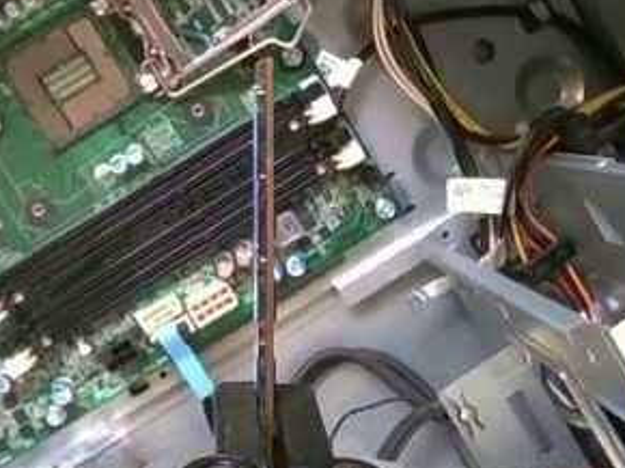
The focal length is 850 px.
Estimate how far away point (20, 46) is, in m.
0.332
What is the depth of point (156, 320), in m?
0.338
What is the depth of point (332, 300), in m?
0.361
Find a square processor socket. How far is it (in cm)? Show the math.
Pixel: (67, 78)
Opposite edges: (43, 38), (97, 124)
Size in pixels = √((97 − 43)² + (124 − 38)²) = 102 px
Real size ≈ 4.0 cm
Depth = focal length × real size / size in pixels = 850 × 4.0 / 102 = 33.3 cm
